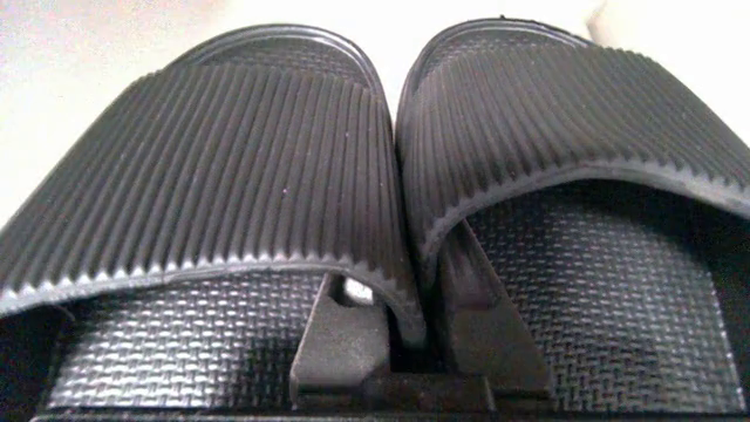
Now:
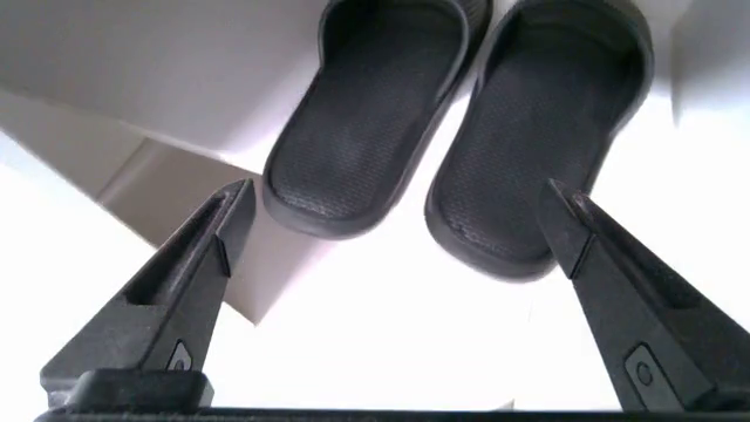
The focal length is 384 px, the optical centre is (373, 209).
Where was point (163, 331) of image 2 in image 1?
on the gripper
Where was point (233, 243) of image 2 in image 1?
on the gripper
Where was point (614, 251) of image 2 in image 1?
on the gripper
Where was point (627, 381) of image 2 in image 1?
on the gripper
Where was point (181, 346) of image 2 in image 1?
on the gripper
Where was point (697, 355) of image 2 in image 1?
on the gripper
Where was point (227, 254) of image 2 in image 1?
on the gripper
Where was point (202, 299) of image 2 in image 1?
on the gripper
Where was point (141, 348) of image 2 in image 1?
on the gripper
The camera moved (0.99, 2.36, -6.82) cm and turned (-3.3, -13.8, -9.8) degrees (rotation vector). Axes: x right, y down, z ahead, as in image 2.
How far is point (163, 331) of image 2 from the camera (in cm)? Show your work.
In image 1: it moves with the camera, so can't triangulate
Depth by eye ≈ 7.0 cm
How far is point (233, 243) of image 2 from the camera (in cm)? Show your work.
In image 1: it moves with the camera, so can't triangulate
Depth by eye ≈ 10.6 cm
